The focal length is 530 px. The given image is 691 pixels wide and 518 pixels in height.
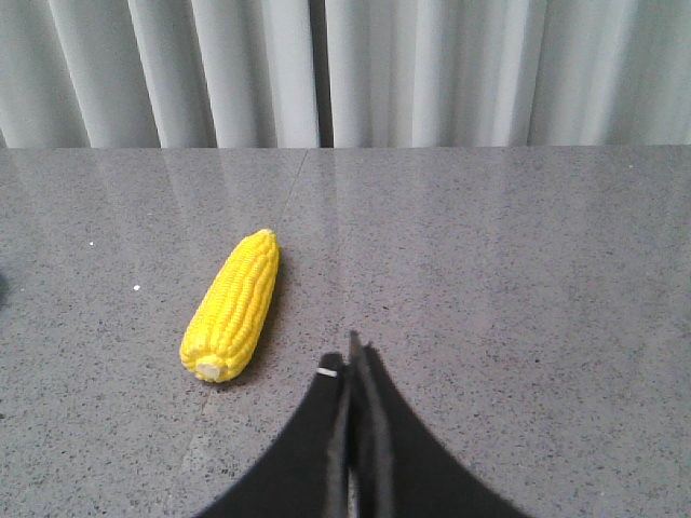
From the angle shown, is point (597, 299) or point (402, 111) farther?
point (402, 111)

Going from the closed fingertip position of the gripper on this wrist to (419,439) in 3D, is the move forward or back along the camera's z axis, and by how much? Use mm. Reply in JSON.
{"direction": "back", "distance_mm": 38}

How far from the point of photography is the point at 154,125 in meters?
0.810

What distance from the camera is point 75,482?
327 millimetres

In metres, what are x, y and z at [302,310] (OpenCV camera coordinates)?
(-0.034, 0.055, 0.458)

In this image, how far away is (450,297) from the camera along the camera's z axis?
462mm

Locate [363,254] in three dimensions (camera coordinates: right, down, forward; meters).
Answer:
(0.021, 0.008, 0.527)

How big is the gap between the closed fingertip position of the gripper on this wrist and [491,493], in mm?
53

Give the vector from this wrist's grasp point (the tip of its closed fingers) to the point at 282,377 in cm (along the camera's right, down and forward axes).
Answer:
(-4.7, 6.5, 27.7)

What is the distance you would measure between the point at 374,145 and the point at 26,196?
464 millimetres

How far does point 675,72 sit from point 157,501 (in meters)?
0.740

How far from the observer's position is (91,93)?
76.2 centimetres

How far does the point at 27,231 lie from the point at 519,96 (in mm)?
620

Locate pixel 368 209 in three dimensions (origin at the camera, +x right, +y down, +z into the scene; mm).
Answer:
(30, -42, 603)

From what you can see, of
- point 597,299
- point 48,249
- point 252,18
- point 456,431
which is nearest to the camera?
point 456,431

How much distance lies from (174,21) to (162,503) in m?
0.614

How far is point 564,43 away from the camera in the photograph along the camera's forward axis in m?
0.680

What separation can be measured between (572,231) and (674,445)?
256mm

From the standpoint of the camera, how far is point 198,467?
33.2 cm

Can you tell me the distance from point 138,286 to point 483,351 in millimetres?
311

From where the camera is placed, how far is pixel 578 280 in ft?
1.557

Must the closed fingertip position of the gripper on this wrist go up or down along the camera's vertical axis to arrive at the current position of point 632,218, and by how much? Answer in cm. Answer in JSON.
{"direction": "up", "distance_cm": 6.1}

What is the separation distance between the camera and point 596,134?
0.719 metres

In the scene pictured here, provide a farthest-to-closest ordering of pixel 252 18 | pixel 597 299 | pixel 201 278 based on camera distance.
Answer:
pixel 252 18
pixel 201 278
pixel 597 299

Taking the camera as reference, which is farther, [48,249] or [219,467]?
[48,249]

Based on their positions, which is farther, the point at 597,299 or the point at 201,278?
the point at 201,278

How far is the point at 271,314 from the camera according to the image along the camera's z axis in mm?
454
